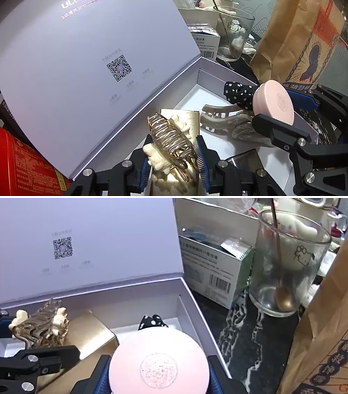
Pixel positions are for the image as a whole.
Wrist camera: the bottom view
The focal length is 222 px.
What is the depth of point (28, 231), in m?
0.185
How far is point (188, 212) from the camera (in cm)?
24.9
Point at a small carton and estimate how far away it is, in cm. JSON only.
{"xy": [214, 268], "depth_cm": 24.0}
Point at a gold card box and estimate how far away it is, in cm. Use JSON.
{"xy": [88, 336], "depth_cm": 18.3}
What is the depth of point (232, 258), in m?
0.219
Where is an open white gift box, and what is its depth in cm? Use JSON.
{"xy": [193, 307], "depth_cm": 19.1}
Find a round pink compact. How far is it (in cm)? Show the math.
Position in the image: (158, 377)
Endpoints: (108, 374), (209, 374)
Size in the image = 209 - 108 = 101 px
Real size ≈ 5.0 cm
Depth = focal length · real size / size in the image = 222 · 5.0 / 101 = 11.0 cm
